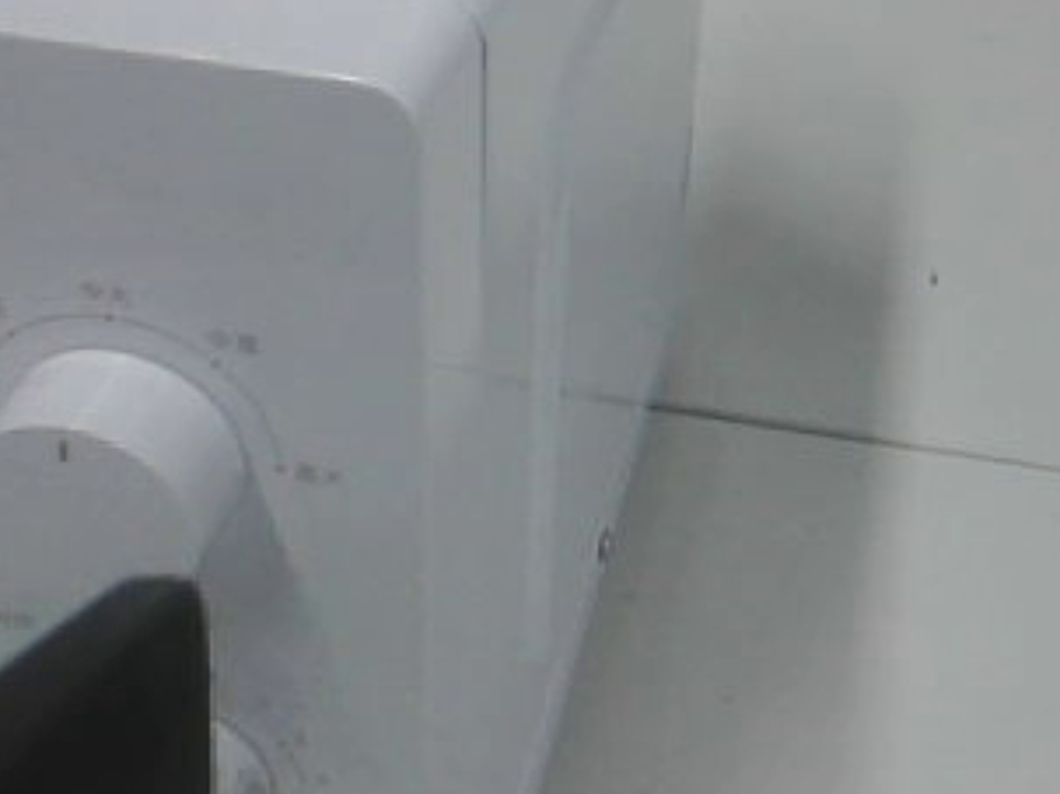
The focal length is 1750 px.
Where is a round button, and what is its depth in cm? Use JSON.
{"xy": [106, 470], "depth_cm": 24.4}
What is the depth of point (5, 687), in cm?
9.4
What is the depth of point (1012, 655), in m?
0.468
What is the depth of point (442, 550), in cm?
26.6
